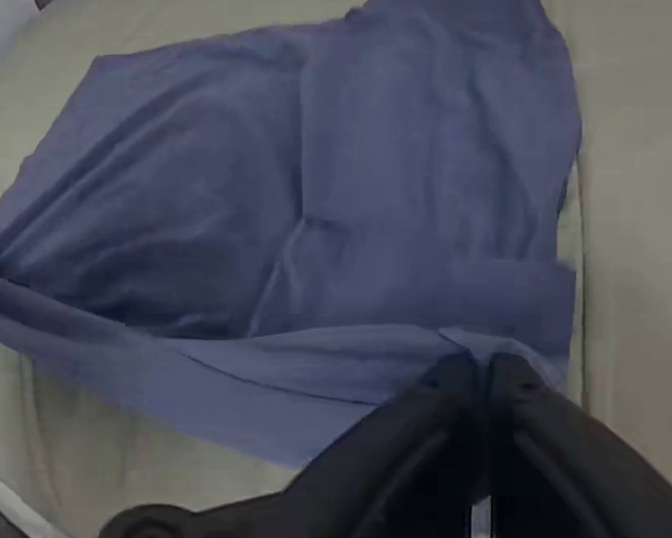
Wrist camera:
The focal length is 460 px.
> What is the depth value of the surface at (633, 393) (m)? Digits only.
0.188
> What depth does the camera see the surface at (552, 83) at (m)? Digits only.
0.290
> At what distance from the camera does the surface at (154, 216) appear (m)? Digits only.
0.361
